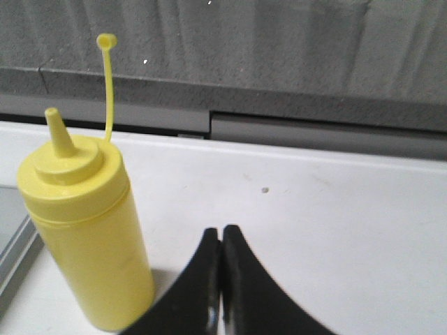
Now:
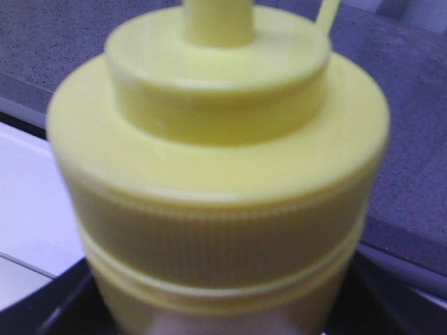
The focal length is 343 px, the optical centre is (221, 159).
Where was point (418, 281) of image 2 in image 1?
[302, 141]
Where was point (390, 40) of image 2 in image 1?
out of view
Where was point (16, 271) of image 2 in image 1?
out of view
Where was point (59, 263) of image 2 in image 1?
out of view
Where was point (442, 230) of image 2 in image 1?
[293, 83]
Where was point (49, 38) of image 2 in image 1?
out of view
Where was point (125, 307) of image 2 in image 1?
on the gripper
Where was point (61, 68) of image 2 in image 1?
out of view
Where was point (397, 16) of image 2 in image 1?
out of view
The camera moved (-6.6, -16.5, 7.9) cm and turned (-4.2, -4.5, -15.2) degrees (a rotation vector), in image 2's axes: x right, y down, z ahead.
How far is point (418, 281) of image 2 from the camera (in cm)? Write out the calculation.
Match in image 1: (302, 141)
Lens distortion: small
With the camera's turn undone = (302, 141) rotated by (4.2, 4.5, 15.2) degrees = (336, 141)
Disparity in y = 141 - 281 = -140 px
Pixels from centre = 141 - 159 = -18 px
Depth = (focal length × move down - pixels from centre × move ahead) / disparity = (343 × (-16.5) - (-18) × 7.9) / (-140) = (-5659.5 - (-142.2)) / (-140) = -5517.3 / (-140) = 39.4 cm
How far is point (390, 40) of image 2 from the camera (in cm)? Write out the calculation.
Match in image 1: out of view, so can't triangulate
Depth by eye ≈ 66.0 cm
